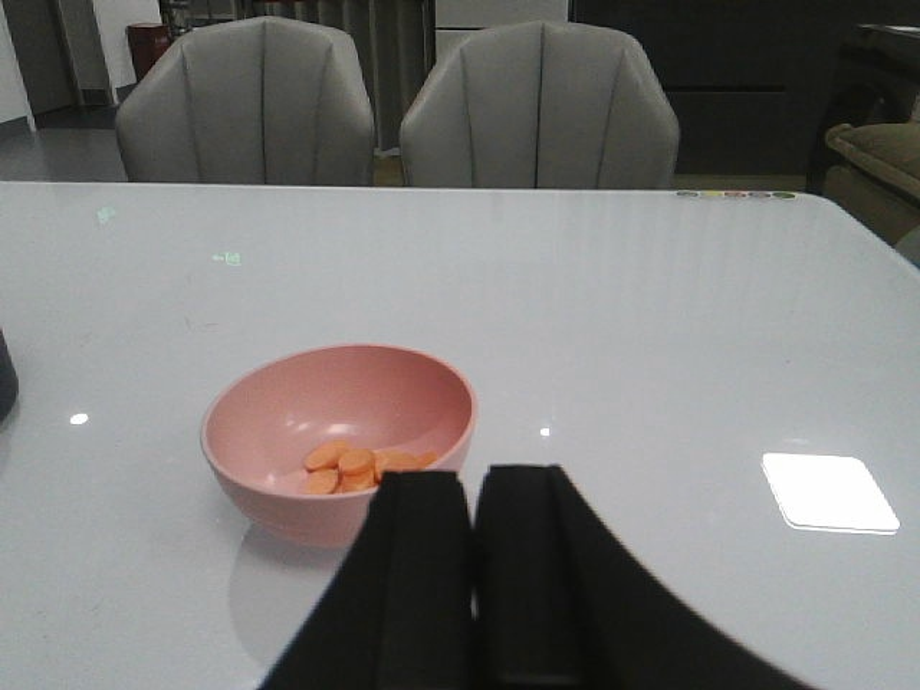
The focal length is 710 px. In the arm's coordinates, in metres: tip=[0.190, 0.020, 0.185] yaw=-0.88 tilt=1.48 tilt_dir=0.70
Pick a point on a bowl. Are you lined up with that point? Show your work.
Bowl: at (375, 396)
Going straight down, the gripper lands at: (474, 522)
Gap right in the image ~ -0.062 m
Gap up in the image ~ 0.272 m
Image right, in the arm's axes = (cos(yaw), sin(yaw)) = (cos(-0.88), sin(-0.88)) = (0.637, -0.771)
Image up, in the arm's axes = (-sin(yaw), cos(yaw)) = (0.771, 0.637)
Move = gap right * image right + gap up * image up = -0.062 * (0.637, -0.771) + 0.272 * (0.771, 0.637) = (0.170, 0.221) m
Goal = tip + move = (0.190, 0.020) + (0.170, 0.221) = (0.360, 0.241) m
Length of the move = sqrt(0.170**2 + 0.221**2) = 0.279 m
Lined up (within 0.02 m)? 0.279 >= 0.02, so no
